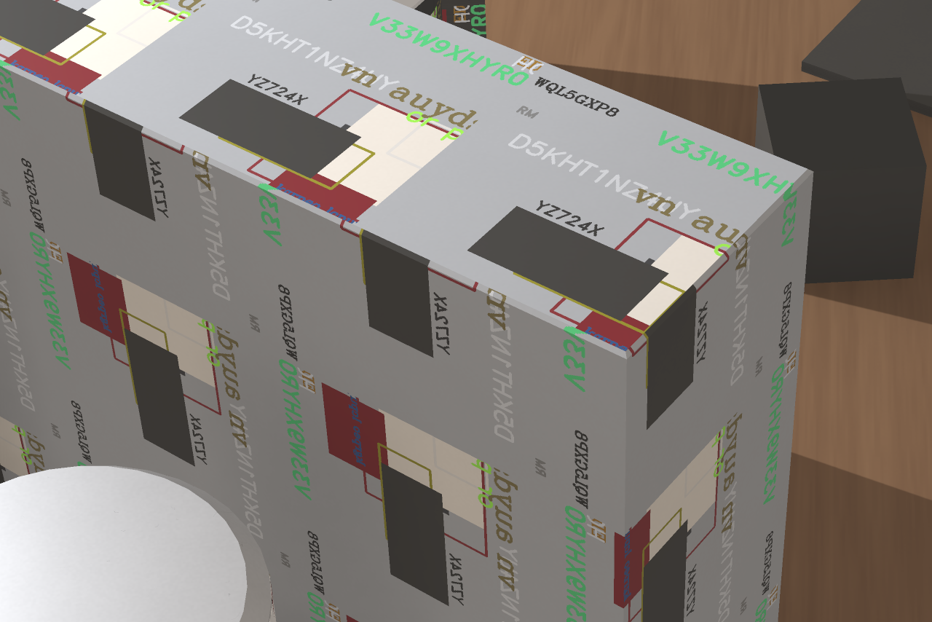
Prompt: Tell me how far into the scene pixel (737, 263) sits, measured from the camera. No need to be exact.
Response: Approx. 42cm

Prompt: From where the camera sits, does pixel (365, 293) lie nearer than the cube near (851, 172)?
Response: Yep

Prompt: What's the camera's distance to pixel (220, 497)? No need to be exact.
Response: Approx. 51cm

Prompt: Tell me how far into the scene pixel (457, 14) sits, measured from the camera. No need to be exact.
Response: Approx. 68cm

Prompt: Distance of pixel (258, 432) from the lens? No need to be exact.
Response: Approx. 49cm

